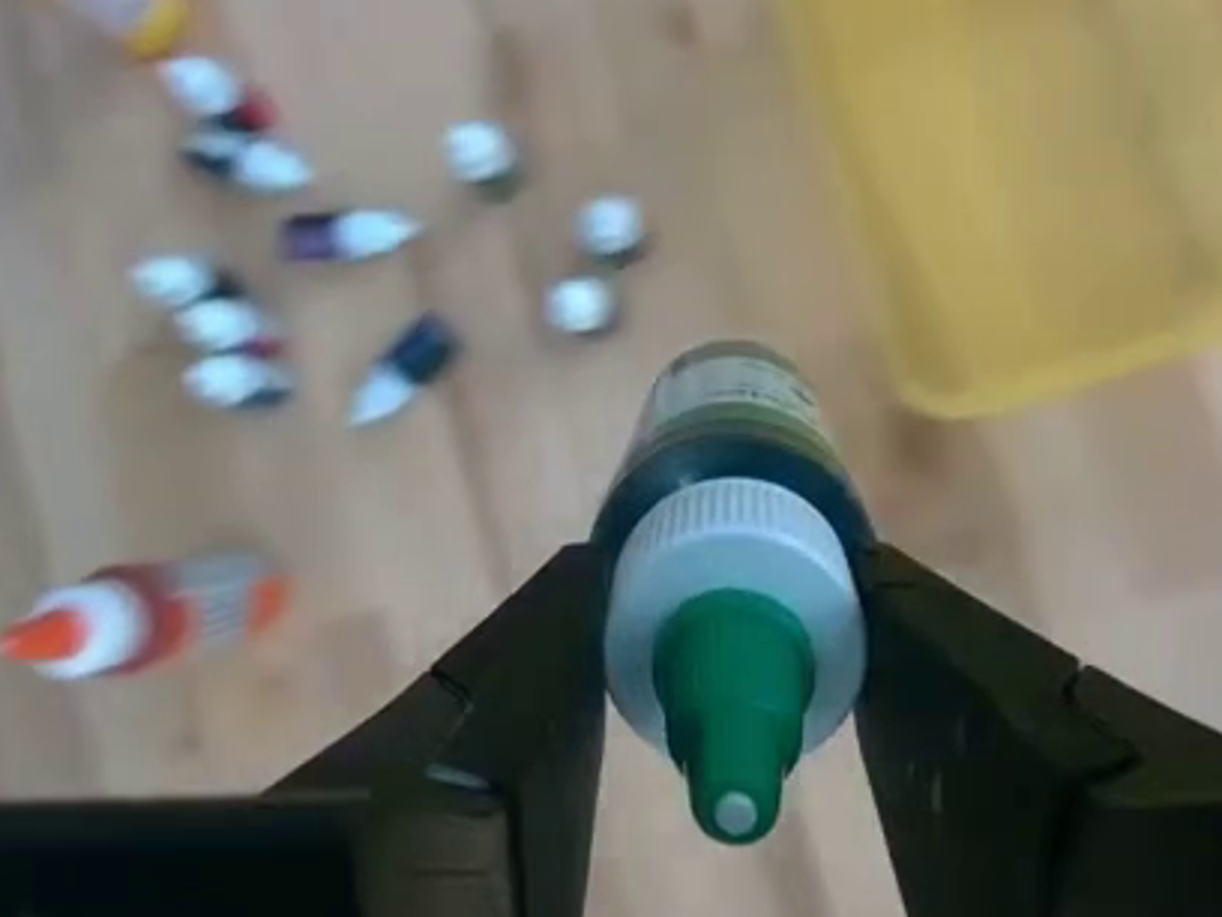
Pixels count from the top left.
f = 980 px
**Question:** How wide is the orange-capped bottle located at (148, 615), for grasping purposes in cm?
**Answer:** 3.2 cm

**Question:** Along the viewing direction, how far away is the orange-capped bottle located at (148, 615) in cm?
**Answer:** 30.2 cm

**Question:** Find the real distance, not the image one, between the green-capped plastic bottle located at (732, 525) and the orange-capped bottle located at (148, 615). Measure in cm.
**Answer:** 27.0 cm

